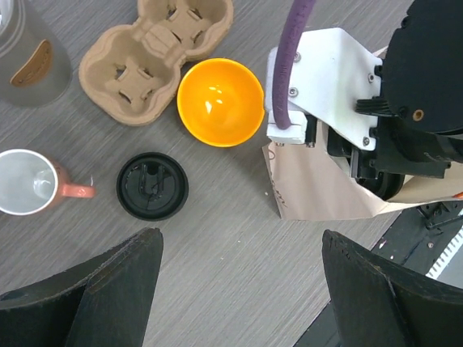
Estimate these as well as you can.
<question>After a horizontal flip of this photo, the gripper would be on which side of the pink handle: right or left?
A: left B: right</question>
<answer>A</answer>
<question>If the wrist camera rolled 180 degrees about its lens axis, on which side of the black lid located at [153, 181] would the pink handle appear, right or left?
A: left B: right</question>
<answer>B</answer>
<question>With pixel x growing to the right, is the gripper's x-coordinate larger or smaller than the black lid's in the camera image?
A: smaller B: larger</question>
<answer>B</answer>
